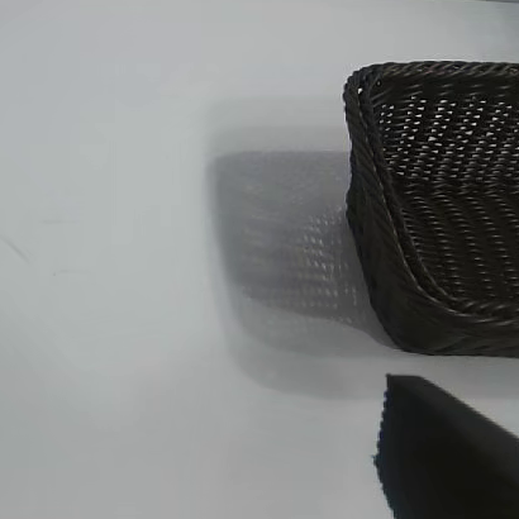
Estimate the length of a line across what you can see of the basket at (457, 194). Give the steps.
Real span ~ 18.9 cm
Edges: (455, 62), (455, 353)
Span in pixels = 353 - 62 = 291 px
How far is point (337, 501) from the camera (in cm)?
35.2
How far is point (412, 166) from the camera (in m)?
0.476
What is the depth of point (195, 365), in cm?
39.5
